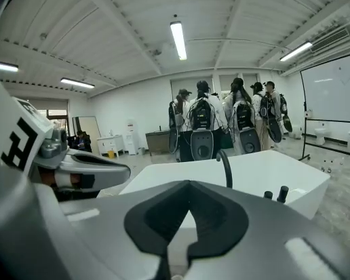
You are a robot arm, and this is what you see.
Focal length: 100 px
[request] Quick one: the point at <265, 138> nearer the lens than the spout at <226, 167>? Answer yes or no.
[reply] no
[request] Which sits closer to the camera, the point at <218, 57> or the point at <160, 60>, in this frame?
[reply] The point at <218, 57>.
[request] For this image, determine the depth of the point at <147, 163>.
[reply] 2.86 meters from the camera.
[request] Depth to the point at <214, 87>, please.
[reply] About 2.96 meters.
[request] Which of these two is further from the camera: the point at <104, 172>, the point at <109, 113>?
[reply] Probably the point at <109, 113>.
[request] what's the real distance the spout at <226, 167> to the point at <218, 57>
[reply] The distance is about 3.09 meters.
